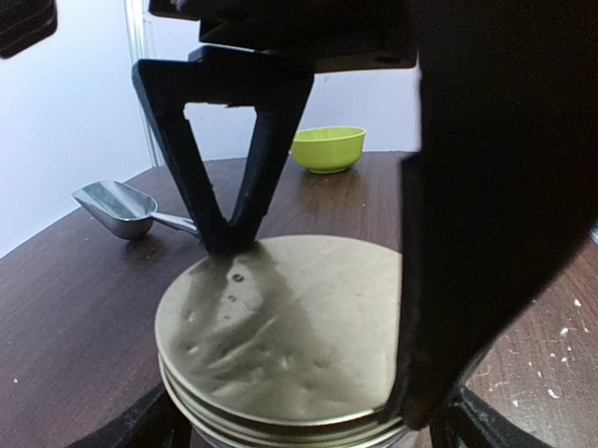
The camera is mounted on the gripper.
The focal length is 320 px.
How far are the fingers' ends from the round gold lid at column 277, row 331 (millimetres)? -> I estimate 37 millimetres.
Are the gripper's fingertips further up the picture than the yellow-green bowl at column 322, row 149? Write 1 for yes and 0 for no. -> 0.
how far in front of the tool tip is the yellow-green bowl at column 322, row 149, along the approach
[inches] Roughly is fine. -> About 13 inches along the axis.
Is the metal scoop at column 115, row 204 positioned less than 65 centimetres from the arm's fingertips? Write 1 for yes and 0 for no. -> 1
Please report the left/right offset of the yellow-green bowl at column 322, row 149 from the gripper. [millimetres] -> Just about 15 millimetres to the right.
